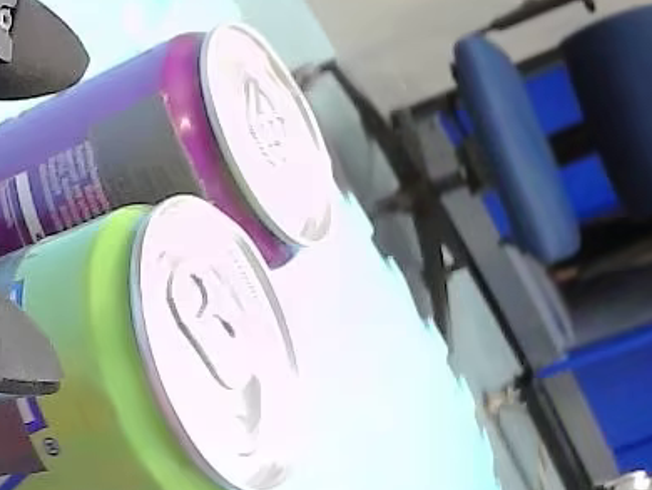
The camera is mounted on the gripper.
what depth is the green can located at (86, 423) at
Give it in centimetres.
Around 17.4cm

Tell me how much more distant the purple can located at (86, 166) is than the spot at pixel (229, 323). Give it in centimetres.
Around 4.1cm

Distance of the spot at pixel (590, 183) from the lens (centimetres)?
Around 312.0cm

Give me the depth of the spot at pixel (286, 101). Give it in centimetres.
Around 26.5cm

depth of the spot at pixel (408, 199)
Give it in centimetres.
Around 246.5cm

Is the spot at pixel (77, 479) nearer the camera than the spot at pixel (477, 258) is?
Yes

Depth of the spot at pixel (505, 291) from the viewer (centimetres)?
Around 323.5cm

